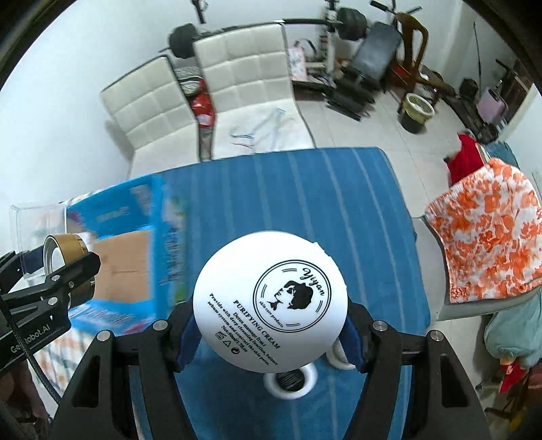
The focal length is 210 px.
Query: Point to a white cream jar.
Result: x=270, y=306
